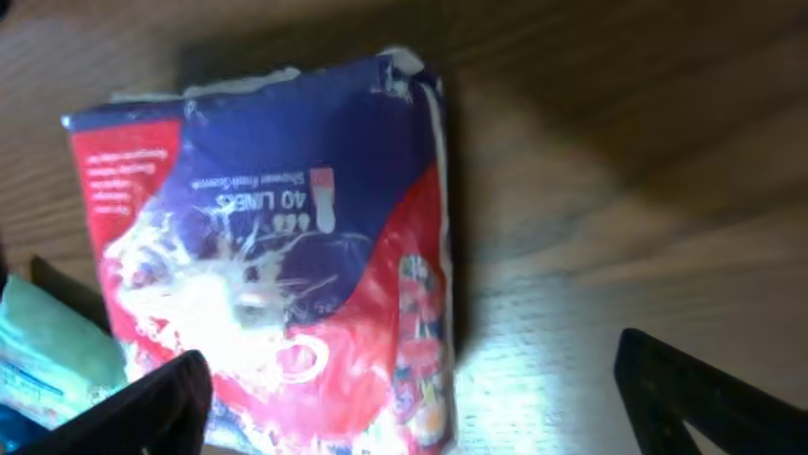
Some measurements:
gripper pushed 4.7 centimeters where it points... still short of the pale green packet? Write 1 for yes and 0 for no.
1

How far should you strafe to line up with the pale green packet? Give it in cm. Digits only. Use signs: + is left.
+17.2

